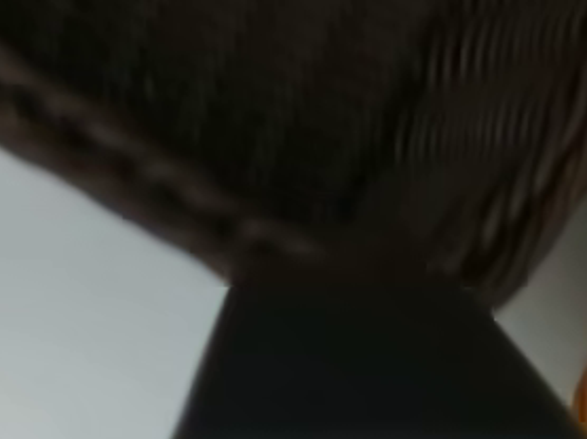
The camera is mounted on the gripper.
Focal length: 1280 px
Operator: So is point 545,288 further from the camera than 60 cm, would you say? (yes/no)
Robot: No
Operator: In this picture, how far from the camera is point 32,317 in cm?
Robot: 32.8 cm
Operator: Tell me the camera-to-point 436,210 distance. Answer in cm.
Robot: 28.2 cm
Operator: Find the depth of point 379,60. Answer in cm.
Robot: 34.0 cm
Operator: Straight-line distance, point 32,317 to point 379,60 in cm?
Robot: 11.2 cm
